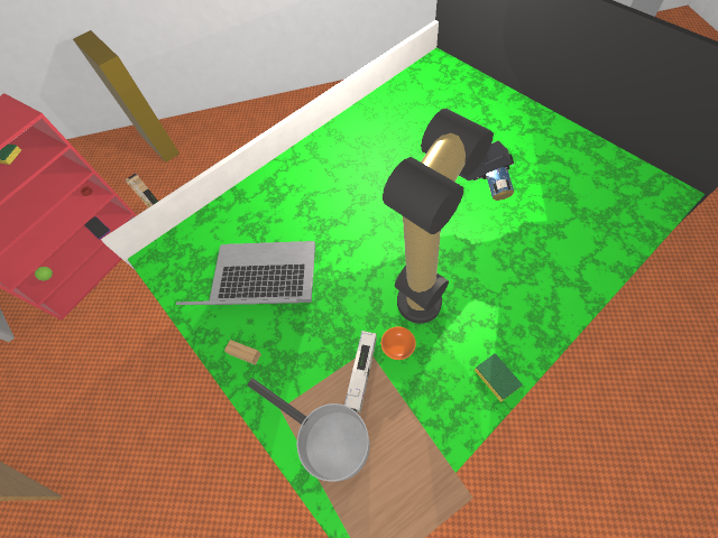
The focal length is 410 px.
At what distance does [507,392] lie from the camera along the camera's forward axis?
1051 millimetres

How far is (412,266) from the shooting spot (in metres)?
0.936

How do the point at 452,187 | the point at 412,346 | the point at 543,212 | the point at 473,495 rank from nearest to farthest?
the point at 452,187
the point at 412,346
the point at 543,212
the point at 473,495

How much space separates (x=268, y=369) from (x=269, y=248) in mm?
397

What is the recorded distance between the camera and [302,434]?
3.302 ft

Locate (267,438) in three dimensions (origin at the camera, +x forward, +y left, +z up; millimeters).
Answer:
(1071, 238, -443)

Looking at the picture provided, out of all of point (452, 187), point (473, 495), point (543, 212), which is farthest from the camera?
point (473, 495)

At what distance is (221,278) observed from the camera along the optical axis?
51.20 inches

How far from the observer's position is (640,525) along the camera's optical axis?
5.147 ft

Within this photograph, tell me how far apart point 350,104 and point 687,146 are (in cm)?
115.2

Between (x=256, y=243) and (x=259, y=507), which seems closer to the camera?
(x=256, y=243)

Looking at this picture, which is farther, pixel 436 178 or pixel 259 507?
pixel 259 507

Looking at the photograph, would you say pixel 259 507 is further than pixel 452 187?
Yes

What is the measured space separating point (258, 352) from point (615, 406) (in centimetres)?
156.3

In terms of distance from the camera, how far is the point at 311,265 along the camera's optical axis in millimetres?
1299

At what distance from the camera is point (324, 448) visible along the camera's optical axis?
1044 millimetres

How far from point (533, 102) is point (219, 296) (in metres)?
1.360

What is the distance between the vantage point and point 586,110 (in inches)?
57.24

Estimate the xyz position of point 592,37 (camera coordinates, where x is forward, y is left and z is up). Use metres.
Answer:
(1.284, -0.731, 0.724)

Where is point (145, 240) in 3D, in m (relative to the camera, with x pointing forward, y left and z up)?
(1.382, 0.719, 0.096)

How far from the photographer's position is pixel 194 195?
4.605ft

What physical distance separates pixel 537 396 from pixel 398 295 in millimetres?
1039

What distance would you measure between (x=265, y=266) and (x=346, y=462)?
0.627 metres
